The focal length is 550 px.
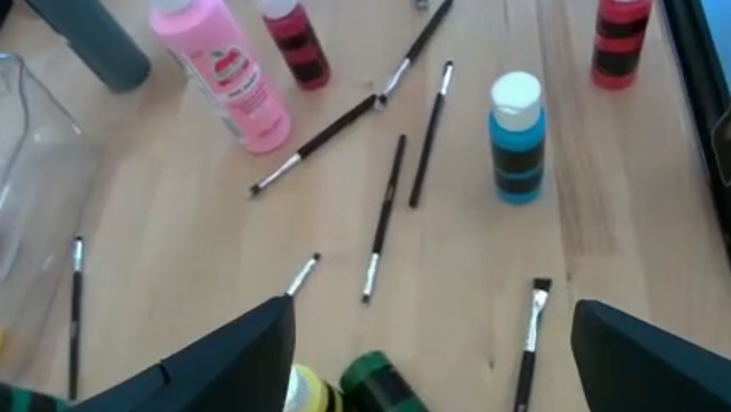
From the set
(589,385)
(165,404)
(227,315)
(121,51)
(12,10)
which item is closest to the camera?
(165,404)

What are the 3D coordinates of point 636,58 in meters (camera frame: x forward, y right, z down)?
(0.386, 0.194, -0.106)

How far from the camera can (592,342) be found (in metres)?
0.10

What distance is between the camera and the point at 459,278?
36.4 cm

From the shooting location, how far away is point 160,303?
1.359 feet

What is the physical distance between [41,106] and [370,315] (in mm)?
438

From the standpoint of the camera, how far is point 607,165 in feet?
1.24

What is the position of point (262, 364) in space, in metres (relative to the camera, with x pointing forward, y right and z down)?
(0.087, -0.016, 0.025)

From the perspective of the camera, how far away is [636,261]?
0.34m

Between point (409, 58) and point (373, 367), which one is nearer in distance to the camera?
point (373, 367)

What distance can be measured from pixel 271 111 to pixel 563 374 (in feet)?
0.94

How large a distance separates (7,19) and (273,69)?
1.325ft

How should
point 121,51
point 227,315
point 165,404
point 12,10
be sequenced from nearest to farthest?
1. point 165,404
2. point 227,315
3. point 121,51
4. point 12,10

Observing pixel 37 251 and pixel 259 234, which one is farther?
pixel 37 251

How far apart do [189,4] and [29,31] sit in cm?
42.5

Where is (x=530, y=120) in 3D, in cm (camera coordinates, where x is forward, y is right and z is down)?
(31.0, 9.4, -4.9)

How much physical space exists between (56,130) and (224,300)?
0.29 meters

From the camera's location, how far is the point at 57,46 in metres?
0.63

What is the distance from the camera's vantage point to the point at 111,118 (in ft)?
1.77

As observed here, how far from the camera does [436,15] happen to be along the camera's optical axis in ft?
1.60

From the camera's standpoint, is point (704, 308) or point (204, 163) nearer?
point (704, 308)

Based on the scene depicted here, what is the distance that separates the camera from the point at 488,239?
0.37m

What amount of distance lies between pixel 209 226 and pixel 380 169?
5.71 inches
